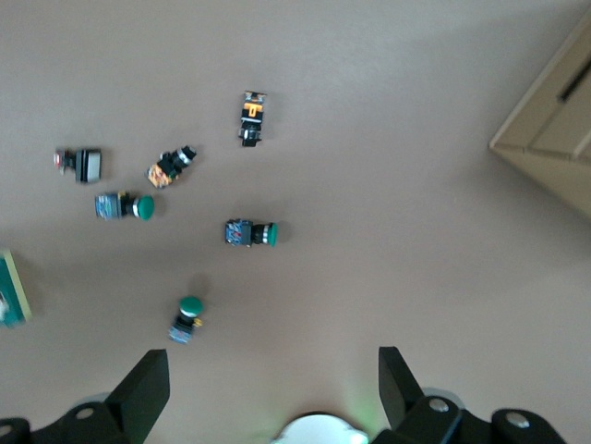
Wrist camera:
Prompt: Pick the farther one: the spot at column 211, row 389 or the spot at column 327, row 230.
Response: The spot at column 211, row 389, it's more distant.

Prompt: Pick the farther one: the spot at column 111, row 59 or the spot at column 131, row 274.
Response: The spot at column 131, row 274, it's more distant.

Prompt: Pick the farther one: the spot at column 324, row 404 or the spot at column 329, row 198.
Response: The spot at column 324, row 404, it's more distant.

Prompt: So is the spot at column 292, row 394 further from the camera than 0.33 m, would you say?
Response: yes

Prompt: Estimate how far the spot at column 329, row 198 lies from the spot at column 292, row 394 in the physical scene.
Response: It comes to 0.385 m.

